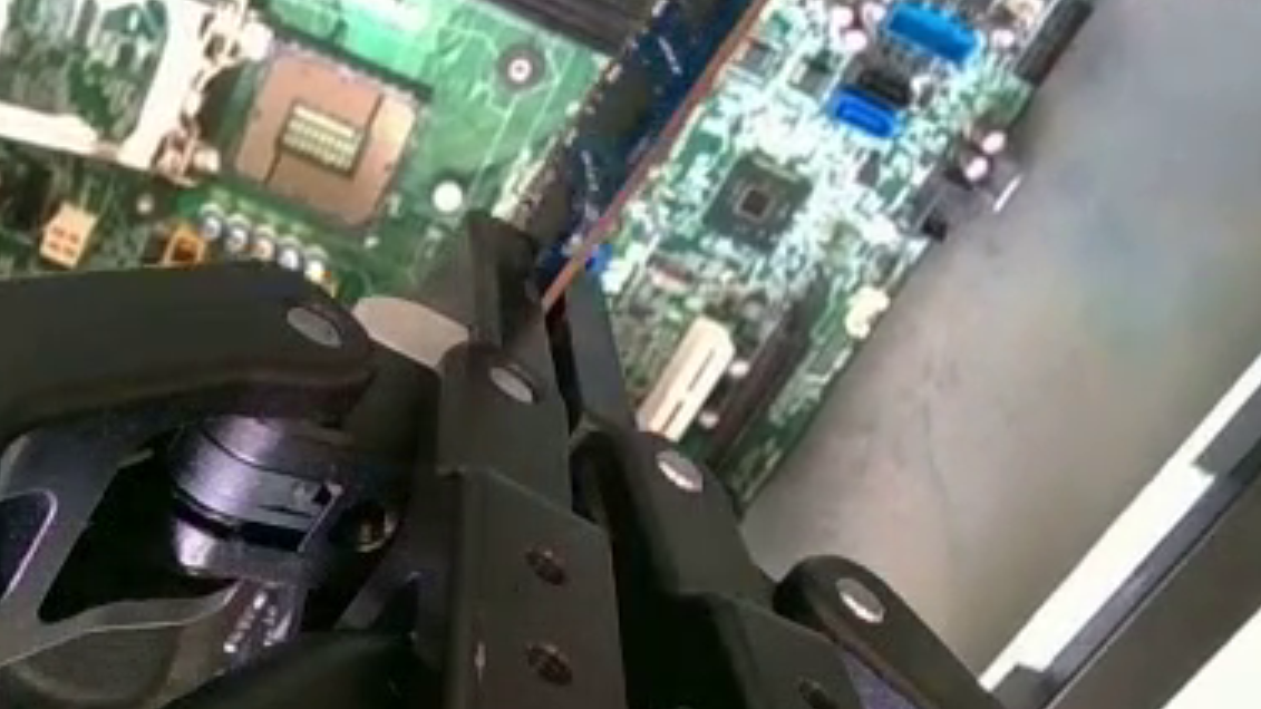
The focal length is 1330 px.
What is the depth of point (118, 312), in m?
0.10
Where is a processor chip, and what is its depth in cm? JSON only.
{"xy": [326, 132], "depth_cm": 34.2}
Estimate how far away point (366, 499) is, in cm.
11.1
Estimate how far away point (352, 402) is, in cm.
11.3
